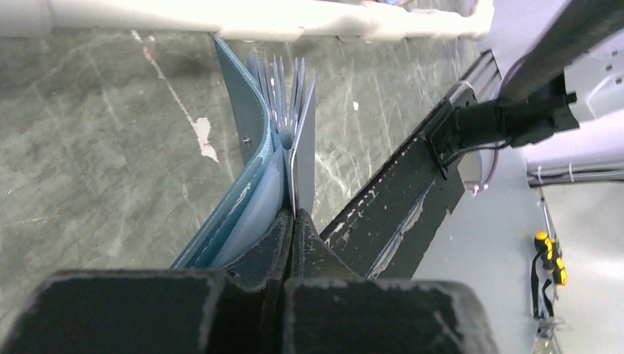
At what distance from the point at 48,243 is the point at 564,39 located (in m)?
0.258

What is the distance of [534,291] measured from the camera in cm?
63.9

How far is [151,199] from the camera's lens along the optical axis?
0.648 feet

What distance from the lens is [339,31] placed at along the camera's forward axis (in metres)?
0.265

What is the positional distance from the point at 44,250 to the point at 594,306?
1273mm

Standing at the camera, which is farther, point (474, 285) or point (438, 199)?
point (474, 285)

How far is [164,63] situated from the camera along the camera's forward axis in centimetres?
21.4

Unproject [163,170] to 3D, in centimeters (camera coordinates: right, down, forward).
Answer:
(-9.6, -0.4, 20.5)

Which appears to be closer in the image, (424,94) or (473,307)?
(473,307)

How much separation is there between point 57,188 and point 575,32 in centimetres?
25.2

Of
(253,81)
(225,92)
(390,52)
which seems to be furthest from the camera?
(390,52)

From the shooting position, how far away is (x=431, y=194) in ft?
1.364

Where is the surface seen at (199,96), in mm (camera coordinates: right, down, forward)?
(-81, -57, 228)

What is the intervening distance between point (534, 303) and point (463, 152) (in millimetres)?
400

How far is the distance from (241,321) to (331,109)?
0.288 meters

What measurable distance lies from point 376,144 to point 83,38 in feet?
0.899

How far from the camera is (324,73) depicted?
0.318m

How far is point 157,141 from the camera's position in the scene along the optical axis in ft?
0.672

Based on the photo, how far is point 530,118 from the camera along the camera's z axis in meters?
0.387

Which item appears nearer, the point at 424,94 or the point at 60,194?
the point at 60,194

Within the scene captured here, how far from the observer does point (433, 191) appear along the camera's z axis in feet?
1.381

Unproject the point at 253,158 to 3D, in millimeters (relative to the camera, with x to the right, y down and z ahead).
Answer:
(-19, -6, 103)

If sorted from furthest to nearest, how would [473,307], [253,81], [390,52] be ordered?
1. [390,52]
2. [253,81]
3. [473,307]
